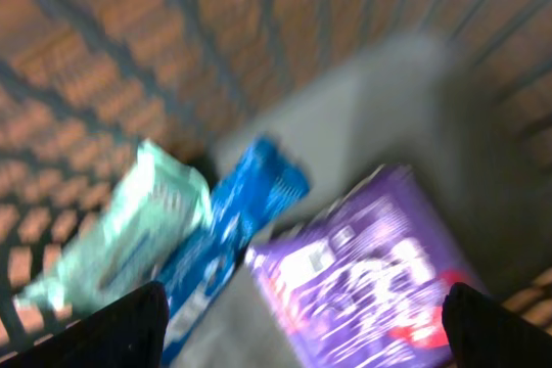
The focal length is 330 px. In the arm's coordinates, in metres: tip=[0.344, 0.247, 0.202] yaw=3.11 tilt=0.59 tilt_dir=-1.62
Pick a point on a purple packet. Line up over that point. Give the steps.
Purple packet: pixel (357, 276)
Where the gripper would land: (300, 261)
Error right in the image ≈ 0.037 m
Error up in the image ≈ -0.009 m
Image right, in the arm's axes = (cos(yaw), sin(yaw)) = (cos(3.11), sin(3.11)) = (-1.000, 0.032)
Image up, in the arm's axes = (-sin(yaw), cos(yaw)) = (-0.032, -1.000)
Move = error right × image right + error up × image up = 0.037 × (-1.000, 0.032) + (-0.009) × (-0.032, -1.000) = (-0.037, 0.010) m
Goal = tip + move = (0.344, 0.247) + (-0.037, 0.010) = (0.307, 0.257) m
Distance to move = √((-0.037)² + 0.010²) = 0.038 m
Already lined up (within 0.02 m)? 0.038 ≥ 0.02, so no
